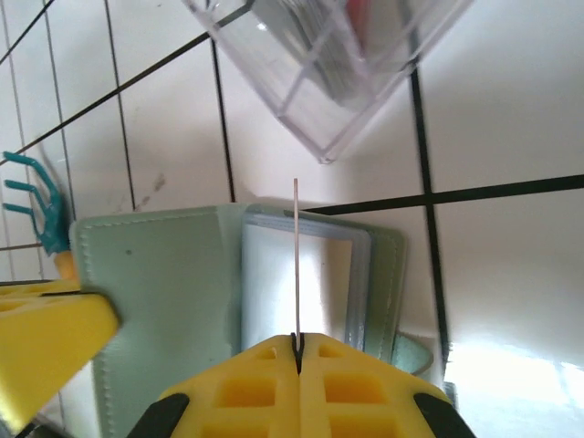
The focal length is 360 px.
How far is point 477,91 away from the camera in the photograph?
0.381ft

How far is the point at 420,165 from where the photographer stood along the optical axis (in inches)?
5.11

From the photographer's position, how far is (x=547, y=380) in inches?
4.43

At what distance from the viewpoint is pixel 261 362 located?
7.5cm

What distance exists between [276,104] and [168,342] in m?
0.112

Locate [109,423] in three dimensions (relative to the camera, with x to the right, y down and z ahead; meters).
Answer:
(-0.066, 0.073, 0.129)

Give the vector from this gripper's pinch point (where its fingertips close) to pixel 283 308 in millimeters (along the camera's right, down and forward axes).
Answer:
(-6, 4, 68)

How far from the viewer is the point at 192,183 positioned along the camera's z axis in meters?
0.209

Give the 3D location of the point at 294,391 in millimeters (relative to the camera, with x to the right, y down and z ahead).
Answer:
(0, 30, 64)

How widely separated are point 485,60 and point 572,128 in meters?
0.033

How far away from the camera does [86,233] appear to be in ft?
0.401

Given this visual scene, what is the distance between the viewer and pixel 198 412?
0.194 feet

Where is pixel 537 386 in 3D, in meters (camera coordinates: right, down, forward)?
(0.079, 0.052, 0.114)

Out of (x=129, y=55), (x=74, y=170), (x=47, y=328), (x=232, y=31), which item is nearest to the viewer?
(x=47, y=328)

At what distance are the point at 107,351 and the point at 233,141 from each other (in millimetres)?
111

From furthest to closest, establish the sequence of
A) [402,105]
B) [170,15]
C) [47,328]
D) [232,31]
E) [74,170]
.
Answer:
[74,170] > [170,15] > [232,31] > [402,105] > [47,328]

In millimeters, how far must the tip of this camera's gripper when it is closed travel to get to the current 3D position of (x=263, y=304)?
76

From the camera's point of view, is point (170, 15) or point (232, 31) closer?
point (232, 31)

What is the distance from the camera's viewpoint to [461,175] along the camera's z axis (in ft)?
0.400

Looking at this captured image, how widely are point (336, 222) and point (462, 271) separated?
5.2 centimetres

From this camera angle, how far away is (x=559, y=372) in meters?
0.110

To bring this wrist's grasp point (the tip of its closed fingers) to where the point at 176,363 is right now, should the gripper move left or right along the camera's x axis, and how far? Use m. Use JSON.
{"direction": "left", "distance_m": 0.047}

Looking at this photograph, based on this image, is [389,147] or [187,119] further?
[187,119]

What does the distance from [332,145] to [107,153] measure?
0.636ft

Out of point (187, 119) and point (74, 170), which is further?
point (74, 170)

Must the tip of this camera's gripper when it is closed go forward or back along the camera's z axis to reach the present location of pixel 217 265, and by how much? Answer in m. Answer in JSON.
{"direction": "forward", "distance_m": 0.056}

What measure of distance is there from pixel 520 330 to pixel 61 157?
0.354 metres
